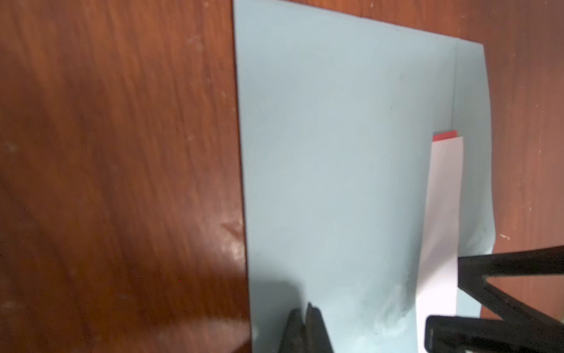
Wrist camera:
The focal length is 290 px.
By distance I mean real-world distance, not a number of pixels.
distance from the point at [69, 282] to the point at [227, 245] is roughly 3.4 cm
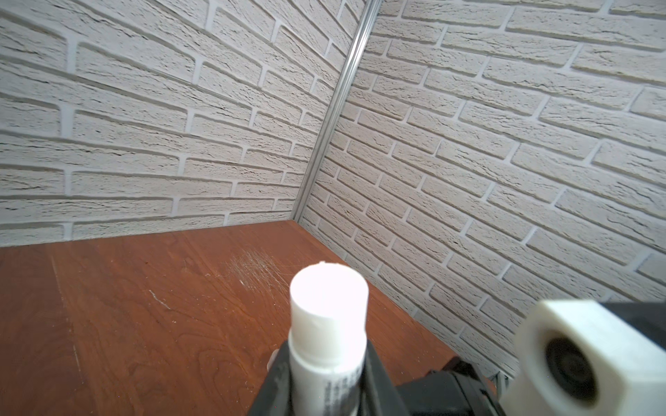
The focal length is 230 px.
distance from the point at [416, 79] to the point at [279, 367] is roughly 73.3 cm
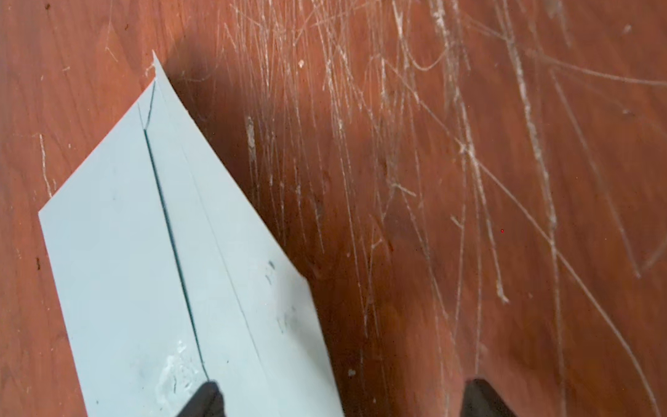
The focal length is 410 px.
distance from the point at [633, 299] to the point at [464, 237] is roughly 3.9 cm
